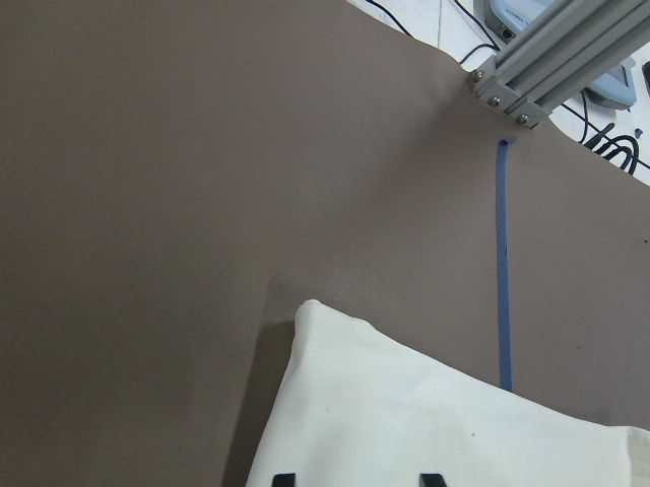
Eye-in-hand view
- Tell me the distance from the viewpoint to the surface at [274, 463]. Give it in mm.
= 211
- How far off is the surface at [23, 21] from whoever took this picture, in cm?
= 24.2
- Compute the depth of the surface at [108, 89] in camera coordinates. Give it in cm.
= 24.9
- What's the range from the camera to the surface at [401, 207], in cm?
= 31.6
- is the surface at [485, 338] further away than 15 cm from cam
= yes
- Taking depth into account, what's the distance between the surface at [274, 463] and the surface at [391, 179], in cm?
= 19.3
